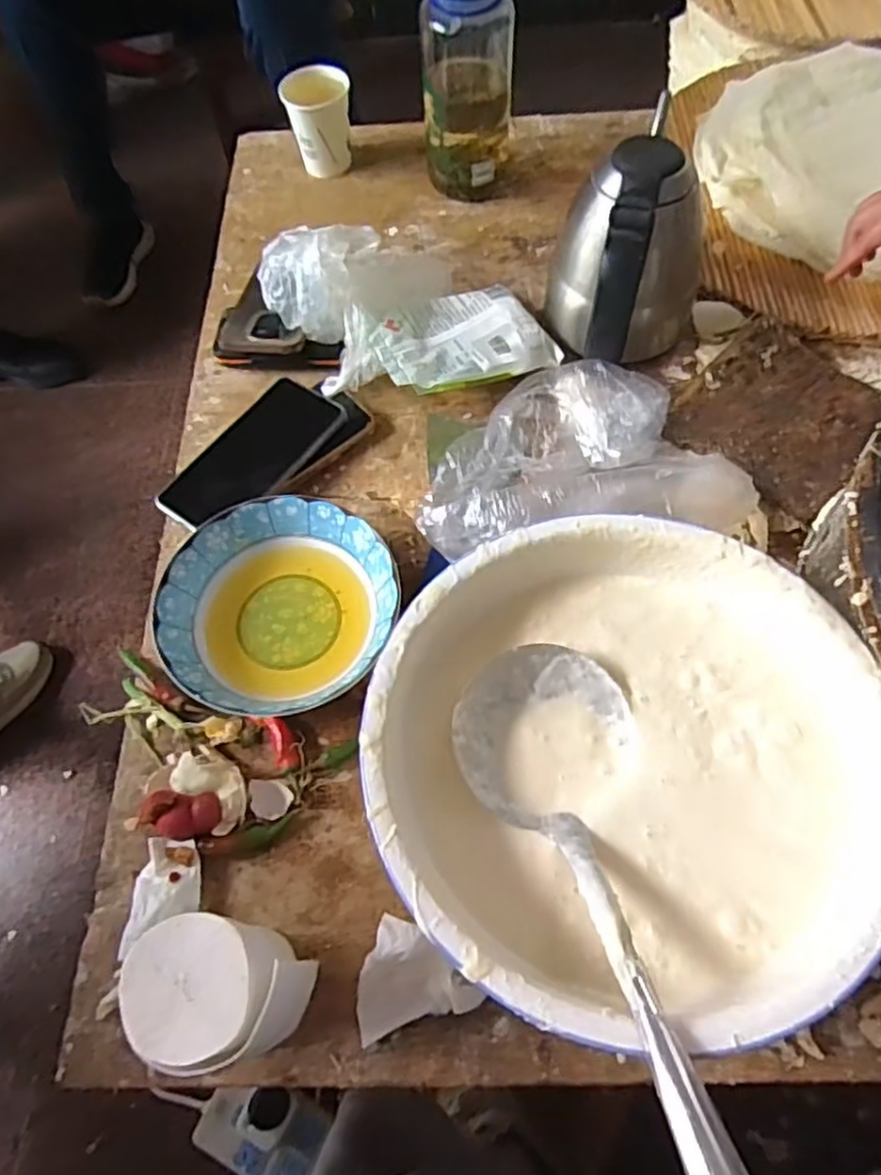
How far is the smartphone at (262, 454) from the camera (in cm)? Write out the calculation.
Opposite edges: (316, 393), (183, 526)
Physical size across the line of sight ≈ 16.1 cm
Apparent size = sqrt((316 - 183)^2 + (526 - 393)^2) = 188 px
Focal length ≈ 720 px
Distance = focal length * physical size / apparent size = 720 * 16.1 / 188 = 61.7 cm
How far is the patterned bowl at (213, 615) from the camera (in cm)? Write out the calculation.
Opposite edges: (152, 605), (401, 605)
Physical size across the line of sight ≈ 18.4 cm
Apparent size = 401 - 152 = 249 px
Distance = focal length * physical size / apparent size = 720 * 18.4 / 249 = 53.2 cm
